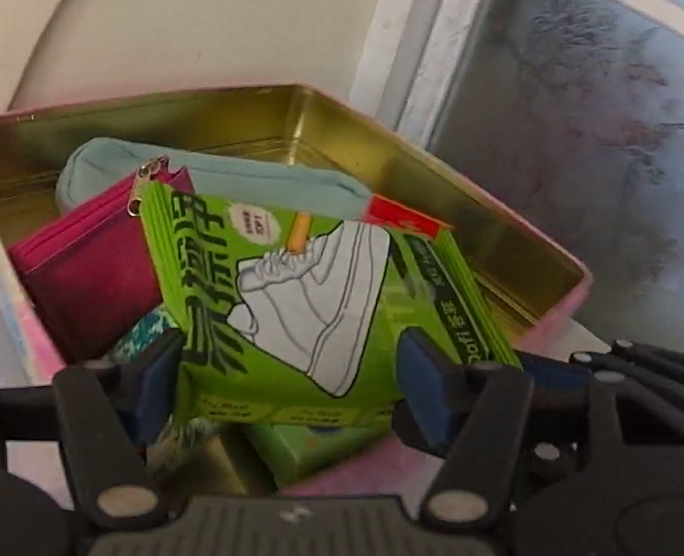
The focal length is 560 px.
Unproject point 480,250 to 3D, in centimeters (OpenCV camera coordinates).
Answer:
(9.9, -1.8, 39.3)

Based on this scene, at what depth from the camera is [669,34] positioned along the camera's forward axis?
38.9 cm

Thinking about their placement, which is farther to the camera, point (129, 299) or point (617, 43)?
point (617, 43)

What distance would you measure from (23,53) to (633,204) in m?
0.515

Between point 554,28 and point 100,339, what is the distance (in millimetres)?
463

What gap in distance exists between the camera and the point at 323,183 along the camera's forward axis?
397 millimetres

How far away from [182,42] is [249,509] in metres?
0.411

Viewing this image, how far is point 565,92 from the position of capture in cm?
47.8

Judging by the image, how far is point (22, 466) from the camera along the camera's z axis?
196mm

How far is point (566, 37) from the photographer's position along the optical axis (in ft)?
1.503

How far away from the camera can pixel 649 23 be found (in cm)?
39.9

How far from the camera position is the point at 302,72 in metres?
0.513

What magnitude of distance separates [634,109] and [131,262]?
430mm

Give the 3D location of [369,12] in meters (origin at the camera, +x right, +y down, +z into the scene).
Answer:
(0.032, -0.268, 0.525)

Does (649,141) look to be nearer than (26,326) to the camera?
No

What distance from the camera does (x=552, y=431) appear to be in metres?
0.092

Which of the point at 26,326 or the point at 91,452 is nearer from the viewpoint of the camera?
the point at 91,452
